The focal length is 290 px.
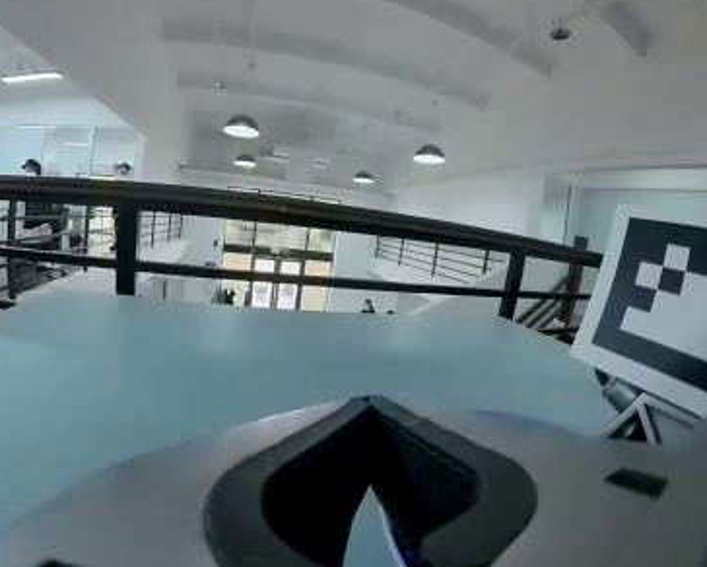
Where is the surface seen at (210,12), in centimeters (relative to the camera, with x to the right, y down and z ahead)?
(-183.7, -376.0, 271.3)

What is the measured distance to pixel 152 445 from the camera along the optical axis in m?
0.20

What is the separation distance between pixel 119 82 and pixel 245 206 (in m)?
3.94

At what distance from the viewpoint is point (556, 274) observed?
11.919ft

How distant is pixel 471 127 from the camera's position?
536.4 cm

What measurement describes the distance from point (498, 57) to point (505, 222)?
2756 millimetres

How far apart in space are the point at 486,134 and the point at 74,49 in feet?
21.05

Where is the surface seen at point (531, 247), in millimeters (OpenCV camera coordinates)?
(747, -137, 1154)

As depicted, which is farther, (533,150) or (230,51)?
(533,150)

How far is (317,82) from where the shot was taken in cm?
452.2

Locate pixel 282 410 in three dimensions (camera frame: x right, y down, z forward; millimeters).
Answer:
(-75, 143, 305)

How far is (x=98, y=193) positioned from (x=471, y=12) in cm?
451.9

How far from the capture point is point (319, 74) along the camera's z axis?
14.155ft

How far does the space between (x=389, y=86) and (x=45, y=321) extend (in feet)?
18.89

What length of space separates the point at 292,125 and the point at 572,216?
19.434 ft

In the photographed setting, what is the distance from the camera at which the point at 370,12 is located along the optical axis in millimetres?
2954

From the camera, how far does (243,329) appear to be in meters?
0.51

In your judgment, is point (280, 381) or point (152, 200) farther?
point (152, 200)

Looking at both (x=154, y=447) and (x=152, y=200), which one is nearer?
(x=154, y=447)

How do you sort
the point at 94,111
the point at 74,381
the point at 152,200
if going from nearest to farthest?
the point at 74,381 → the point at 152,200 → the point at 94,111

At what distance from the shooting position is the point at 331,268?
6.97m

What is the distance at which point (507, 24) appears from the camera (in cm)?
285.6

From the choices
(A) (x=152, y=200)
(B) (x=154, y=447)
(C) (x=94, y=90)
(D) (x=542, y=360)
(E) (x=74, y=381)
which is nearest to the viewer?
(B) (x=154, y=447)
